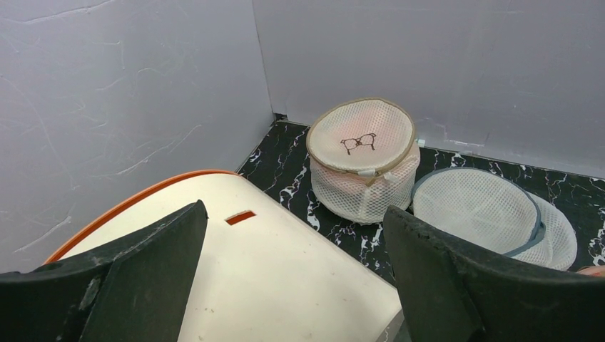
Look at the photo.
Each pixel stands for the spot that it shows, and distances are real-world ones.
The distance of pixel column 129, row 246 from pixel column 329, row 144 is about 41 cm.
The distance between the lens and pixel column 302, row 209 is 51 cm.
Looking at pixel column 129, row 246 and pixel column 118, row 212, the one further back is pixel column 118, row 212.
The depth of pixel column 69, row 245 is 19 cm.
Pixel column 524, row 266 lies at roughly 8 cm from the camera.
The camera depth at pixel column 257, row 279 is 17 cm.
